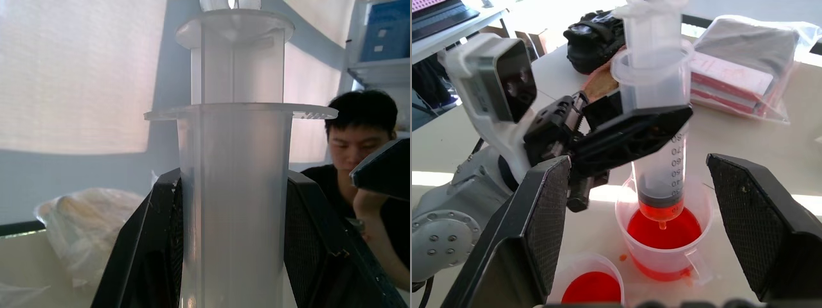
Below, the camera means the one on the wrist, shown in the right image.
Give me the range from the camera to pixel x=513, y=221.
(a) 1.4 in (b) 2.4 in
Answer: (b)
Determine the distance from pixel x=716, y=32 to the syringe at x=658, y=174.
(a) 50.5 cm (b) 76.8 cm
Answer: (a)
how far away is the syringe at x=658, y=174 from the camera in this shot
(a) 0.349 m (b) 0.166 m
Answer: (b)
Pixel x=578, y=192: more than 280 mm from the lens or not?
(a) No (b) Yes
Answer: (a)
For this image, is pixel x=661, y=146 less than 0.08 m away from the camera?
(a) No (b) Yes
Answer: (a)
